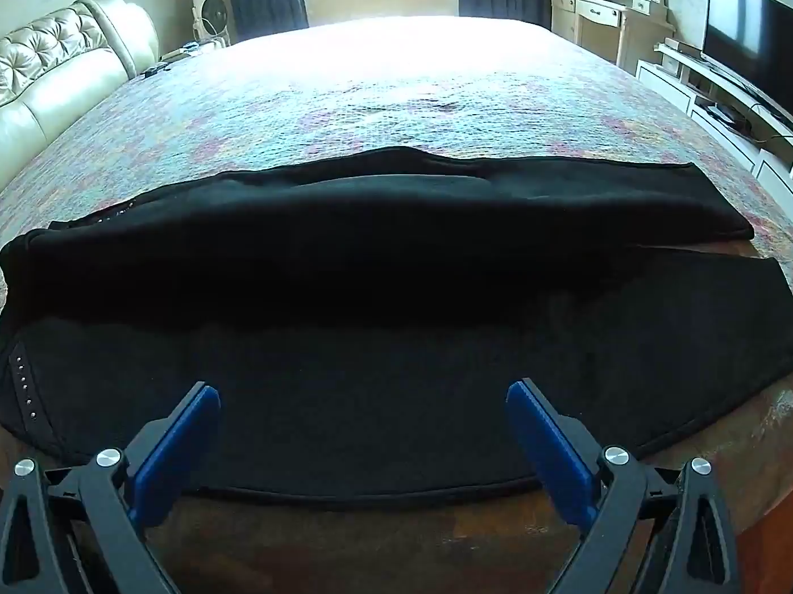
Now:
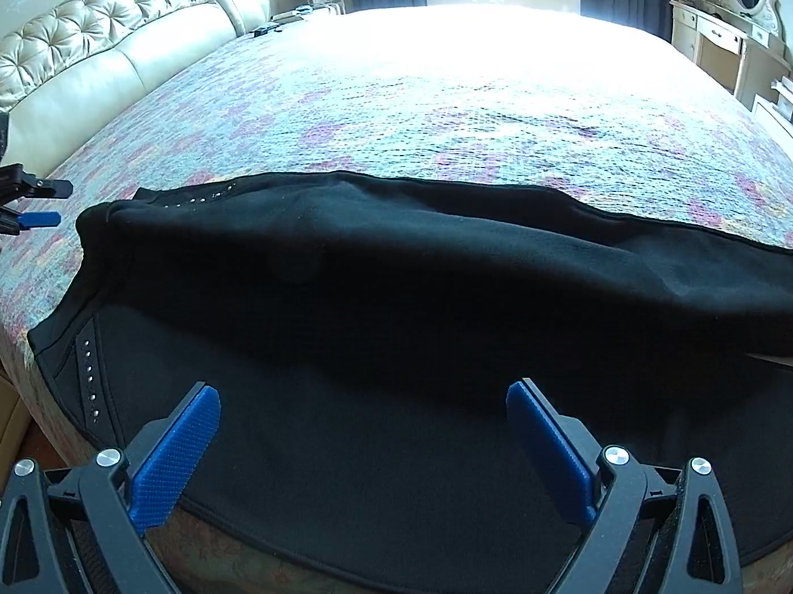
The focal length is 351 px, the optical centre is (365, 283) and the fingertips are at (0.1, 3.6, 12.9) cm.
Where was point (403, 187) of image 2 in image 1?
[278, 173]
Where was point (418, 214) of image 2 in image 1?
[289, 189]
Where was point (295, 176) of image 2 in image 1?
[186, 184]
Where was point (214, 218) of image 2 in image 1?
[120, 223]
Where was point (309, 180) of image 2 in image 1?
[197, 184]
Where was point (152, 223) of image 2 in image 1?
[67, 239]
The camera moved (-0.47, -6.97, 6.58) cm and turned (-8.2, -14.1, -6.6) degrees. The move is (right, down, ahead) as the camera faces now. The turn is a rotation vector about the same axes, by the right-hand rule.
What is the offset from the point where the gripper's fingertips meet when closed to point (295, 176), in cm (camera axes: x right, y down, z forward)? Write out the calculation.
Same point in image 1: (186, 184)
Lens distortion: too large to triangulate
Estimated depth ≈ 34.2 cm
Right of the camera ≈ -7.1 cm
Down from the camera ≈ -10.9 cm
Offset = (right, down, depth) - fingertips = (-7.1, -10.9, 34.2) - (0.1, 3.6, 12.9) = (-7.2, -14.5, 21.3) cm
Between the fingers? no
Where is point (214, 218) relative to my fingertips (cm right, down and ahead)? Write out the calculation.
Same point in image 1: (120, 223)
Lens distortion: too large to triangulate
Estimated depth ≈ 26.5 cm
Right of the camera ≈ -12.3 cm
Down from the camera ≈ -5.3 cm
Offset = (right, down, depth) - fingertips = (-12.3, -5.3, 26.5) - (0.1, 3.6, 12.9) = (-12.4, -8.9, 13.6) cm
Between the fingers? no
